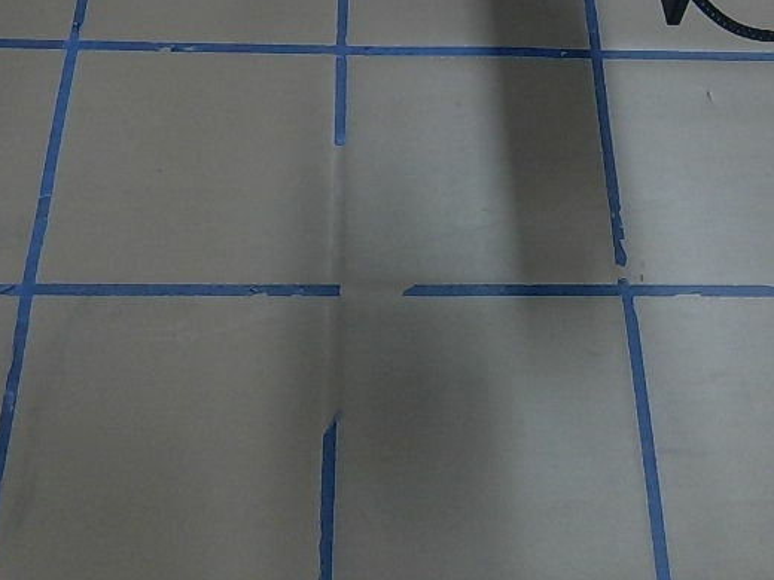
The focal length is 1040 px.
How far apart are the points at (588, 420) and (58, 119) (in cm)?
52.1
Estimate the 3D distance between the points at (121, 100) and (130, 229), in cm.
13.0
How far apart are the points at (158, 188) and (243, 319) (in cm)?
14.5
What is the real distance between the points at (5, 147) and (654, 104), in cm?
58.0
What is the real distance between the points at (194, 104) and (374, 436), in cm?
33.9
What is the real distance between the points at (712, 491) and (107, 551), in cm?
45.0
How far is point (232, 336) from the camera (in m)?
0.829
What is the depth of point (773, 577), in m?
0.753
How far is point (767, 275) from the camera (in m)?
0.877
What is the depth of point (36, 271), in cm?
85.1
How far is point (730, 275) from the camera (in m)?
0.873
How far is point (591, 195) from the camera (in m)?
0.907
